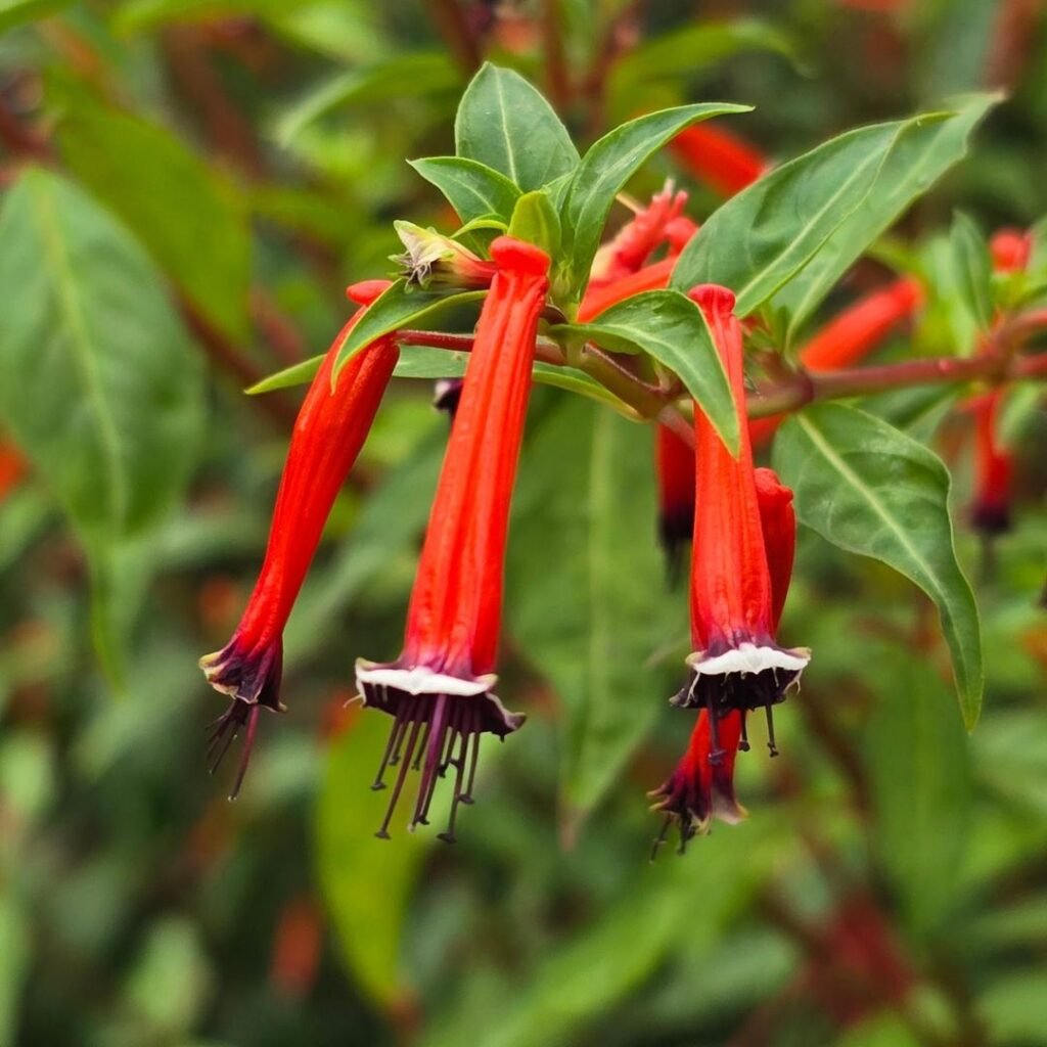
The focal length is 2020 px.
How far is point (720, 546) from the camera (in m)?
0.11
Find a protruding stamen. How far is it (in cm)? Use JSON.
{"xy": [400, 778], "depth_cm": 10.9}
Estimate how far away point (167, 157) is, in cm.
19.0
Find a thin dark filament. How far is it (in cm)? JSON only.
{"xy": [430, 758], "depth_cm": 10.8}
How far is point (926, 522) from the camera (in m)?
0.11
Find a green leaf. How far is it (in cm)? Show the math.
Pixel: (591, 591)
Edges: (578, 826), (581, 402)
Apparent span = sqrt((581 - 578)^2 + (826 - 402)^2) = 424 px
True span ≈ 3.4 cm
Depth = focal length * true span / apparent span = 2020 * 3.4 / 424 = 16.2 cm
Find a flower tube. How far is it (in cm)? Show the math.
Pixel: (465, 559)
Edges: (415, 823), (524, 245)
Apparent span = sqrt((524 - 415)^2 + (823 - 245)^2) = 588 px
True span ≈ 3.2 cm
Depth = focal length * true span / apparent span = 2020 * 3.2 / 588 = 11.0 cm
